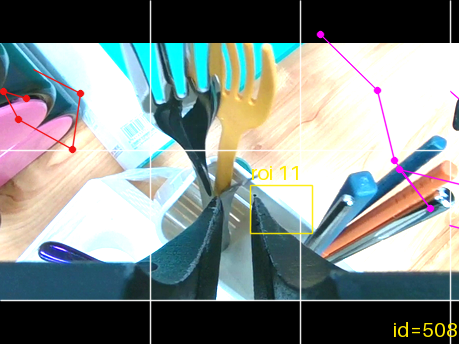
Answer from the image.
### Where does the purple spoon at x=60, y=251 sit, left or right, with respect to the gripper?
Left.

